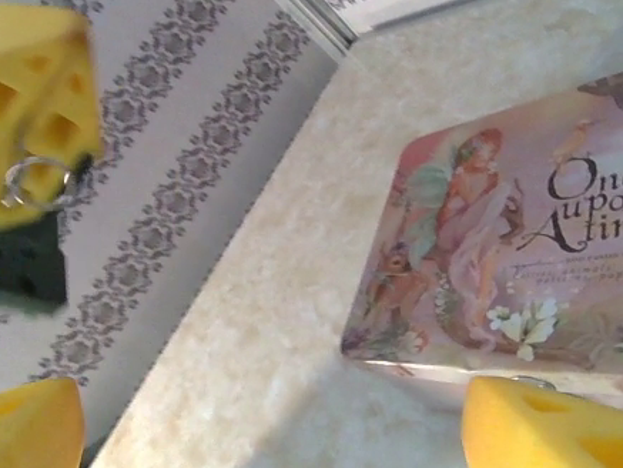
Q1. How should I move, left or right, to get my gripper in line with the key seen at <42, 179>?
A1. left

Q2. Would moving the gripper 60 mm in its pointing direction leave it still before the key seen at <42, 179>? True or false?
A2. true

